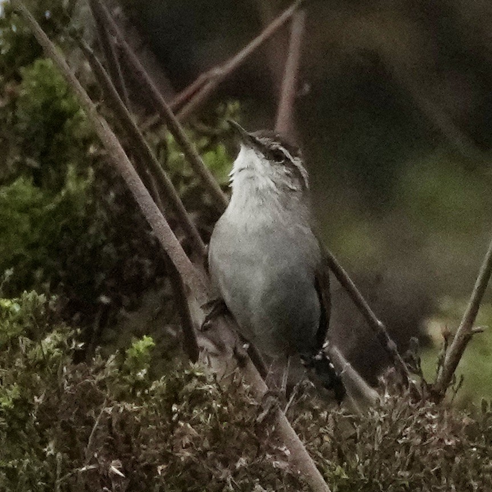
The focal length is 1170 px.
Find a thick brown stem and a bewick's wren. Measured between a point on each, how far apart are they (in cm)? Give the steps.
Thick brown stem: pixel (143, 149), depth ≈ 46.3 cm
Bewick's wren: pixel (272, 253), depth ≈ 45.6 cm
Offset in the image plane ≈ 6.6 cm
Depth offset = 46.3 - 45.6 = 0.7 cm
Total distance = √(offset in the image plane² + depth offset²) = √(6.6² + 0.7²) = 6.6 cm
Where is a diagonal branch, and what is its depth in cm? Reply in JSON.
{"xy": [169, 243], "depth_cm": 43.1}
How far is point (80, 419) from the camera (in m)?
0.42
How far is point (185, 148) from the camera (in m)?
0.48
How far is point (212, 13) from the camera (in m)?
0.49
